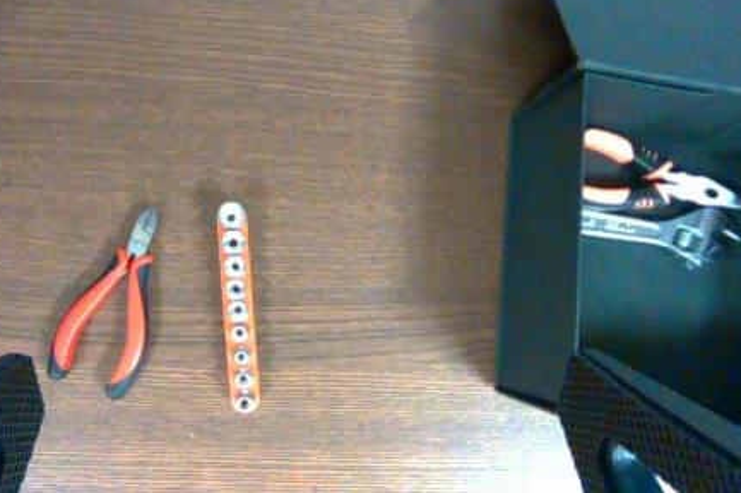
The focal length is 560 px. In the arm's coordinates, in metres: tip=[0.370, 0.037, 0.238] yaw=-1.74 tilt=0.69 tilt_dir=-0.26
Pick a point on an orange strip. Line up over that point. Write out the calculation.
Orange strip: pixel (238, 307)
Spot straight below the gripper: (273, 336)
Error right in the picture ~ -0.021 m
Error up in the picture ~ 0.017 m
Picture right, in the arm's axes = (cos(yaw), sin(yaw)) = (cos(-1.74), sin(-1.74)) = (-0.168, -0.986)
Picture up, in the arm's axes = (-sin(yaw), cos(yaw)) = (0.986, -0.168)
Move = error right * picture right + error up * picture up = -0.021 * (-0.168, -0.986) + 0.017 * (0.986, -0.168) = (0.020, 0.018) m
Target = tip + move = (0.370, 0.037) + (0.020, 0.018) = (0.390, 0.055) m
Length of the move = sqrt(0.020**2 + 0.018**2) = 0.027 m
Lined up before the move (within 0.02 m)? 0.027 >= 0.02, so no
